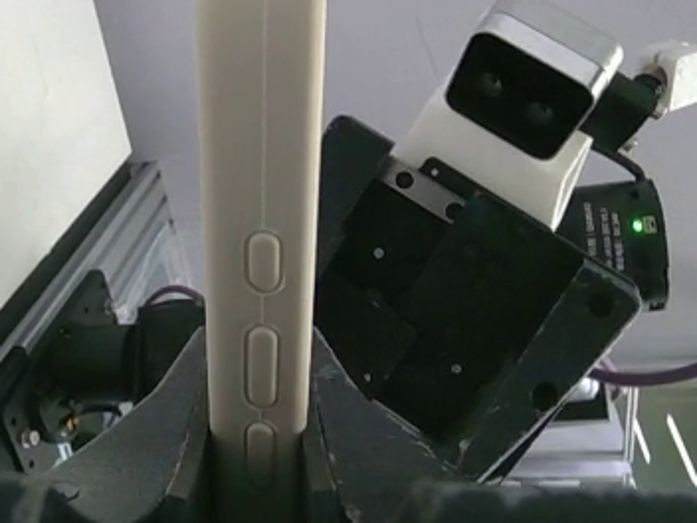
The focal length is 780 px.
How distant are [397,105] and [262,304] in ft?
2.407

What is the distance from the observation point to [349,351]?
25.8 centimetres

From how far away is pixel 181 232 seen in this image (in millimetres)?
901

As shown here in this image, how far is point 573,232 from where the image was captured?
322 mm

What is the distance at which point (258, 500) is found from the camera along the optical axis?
9.9cm

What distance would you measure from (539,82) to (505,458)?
0.384ft

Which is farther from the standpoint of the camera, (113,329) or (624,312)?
(113,329)

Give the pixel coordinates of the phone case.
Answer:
[262,58]

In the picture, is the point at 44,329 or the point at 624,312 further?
the point at 44,329

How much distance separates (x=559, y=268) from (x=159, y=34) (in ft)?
2.085

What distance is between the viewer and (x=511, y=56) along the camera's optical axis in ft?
0.781

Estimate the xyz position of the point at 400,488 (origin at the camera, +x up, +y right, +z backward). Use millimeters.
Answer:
(-21, 5, -75)

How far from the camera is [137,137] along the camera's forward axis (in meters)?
0.841

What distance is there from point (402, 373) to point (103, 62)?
58.4 cm

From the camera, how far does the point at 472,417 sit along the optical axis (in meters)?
0.245

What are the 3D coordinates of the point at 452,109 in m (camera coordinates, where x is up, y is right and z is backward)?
(0.052, 0.035, -0.271)

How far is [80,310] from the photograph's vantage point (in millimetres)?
635

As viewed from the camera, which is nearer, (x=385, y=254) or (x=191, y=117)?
(x=385, y=254)
